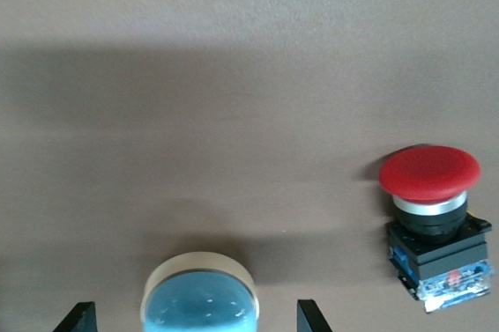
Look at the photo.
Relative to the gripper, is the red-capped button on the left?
No

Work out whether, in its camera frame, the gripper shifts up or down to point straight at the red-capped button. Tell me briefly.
Should be up.

